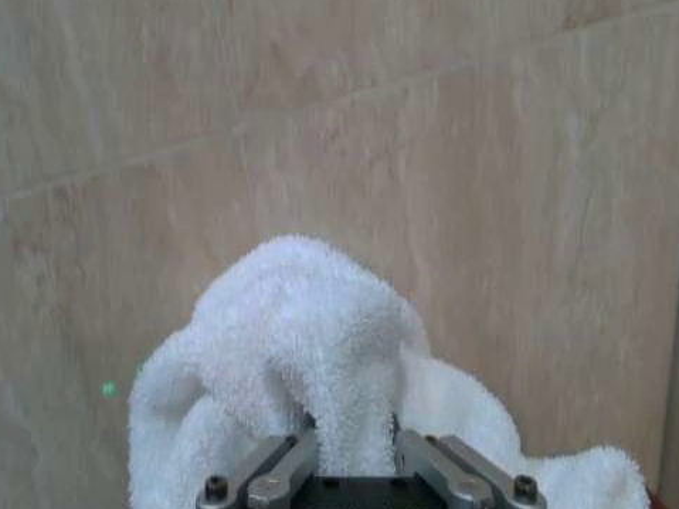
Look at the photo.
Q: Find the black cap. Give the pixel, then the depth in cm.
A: I can't find the black cap in this picture.
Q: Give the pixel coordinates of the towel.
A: (284, 338)
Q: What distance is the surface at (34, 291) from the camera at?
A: About 21.4 centimeters.
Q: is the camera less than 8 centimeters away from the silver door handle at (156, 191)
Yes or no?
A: I can't see the silver door handle here.
